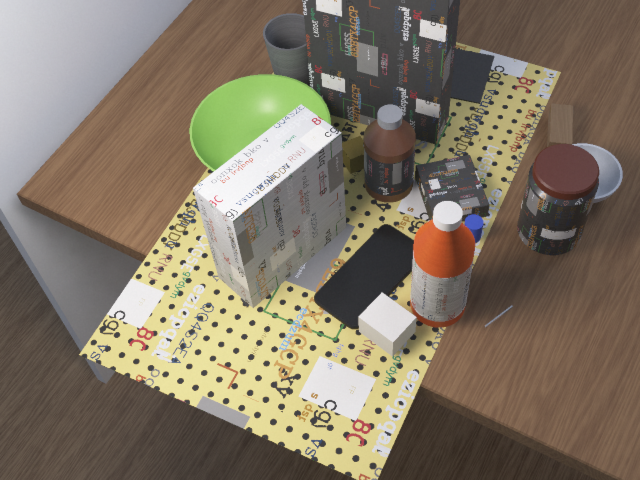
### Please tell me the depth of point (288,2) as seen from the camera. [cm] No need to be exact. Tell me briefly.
Roughly 139 cm.

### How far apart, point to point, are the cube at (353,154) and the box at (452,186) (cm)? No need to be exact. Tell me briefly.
About 14 cm, straight-line.

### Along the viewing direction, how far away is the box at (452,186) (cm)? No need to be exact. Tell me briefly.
Roughly 114 cm.

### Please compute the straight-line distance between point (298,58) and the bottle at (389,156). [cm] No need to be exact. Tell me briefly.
Somewhere around 22 cm.

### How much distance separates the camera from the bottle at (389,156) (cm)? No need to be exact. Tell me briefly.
Roughly 109 cm from the viewpoint.

